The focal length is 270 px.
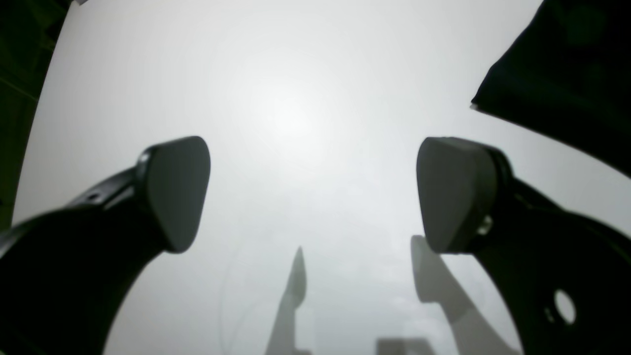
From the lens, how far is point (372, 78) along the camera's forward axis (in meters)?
0.260

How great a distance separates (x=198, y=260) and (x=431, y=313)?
21.1cm

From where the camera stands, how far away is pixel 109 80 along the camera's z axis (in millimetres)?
431

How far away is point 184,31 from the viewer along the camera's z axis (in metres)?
0.407

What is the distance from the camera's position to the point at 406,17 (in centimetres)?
27.0

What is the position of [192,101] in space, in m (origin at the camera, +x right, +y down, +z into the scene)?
(-0.166, -0.102, 0.345)

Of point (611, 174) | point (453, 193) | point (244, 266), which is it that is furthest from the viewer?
point (244, 266)

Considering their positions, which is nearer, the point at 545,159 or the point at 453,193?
the point at 453,193

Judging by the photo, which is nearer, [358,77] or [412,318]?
[412,318]

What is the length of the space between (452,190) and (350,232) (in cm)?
15.2

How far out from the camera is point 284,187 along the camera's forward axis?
25.2 cm

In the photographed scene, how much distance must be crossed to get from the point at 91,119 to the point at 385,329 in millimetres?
500

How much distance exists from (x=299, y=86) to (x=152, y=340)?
28.9 cm

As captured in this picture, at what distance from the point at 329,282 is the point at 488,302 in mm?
107

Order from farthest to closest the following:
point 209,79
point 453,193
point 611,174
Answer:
1. point 209,79
2. point 611,174
3. point 453,193

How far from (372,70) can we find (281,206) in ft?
0.523

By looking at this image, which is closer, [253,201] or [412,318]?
[412,318]

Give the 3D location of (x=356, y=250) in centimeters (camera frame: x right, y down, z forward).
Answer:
(2.8, 5.5, 21.0)

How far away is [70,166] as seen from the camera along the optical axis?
388mm

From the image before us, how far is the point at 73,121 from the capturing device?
424 mm

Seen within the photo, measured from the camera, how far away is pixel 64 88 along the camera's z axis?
0.468 m

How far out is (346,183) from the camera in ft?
0.761

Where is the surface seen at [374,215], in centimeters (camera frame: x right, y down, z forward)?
(4.3, 2.8, 21.4)
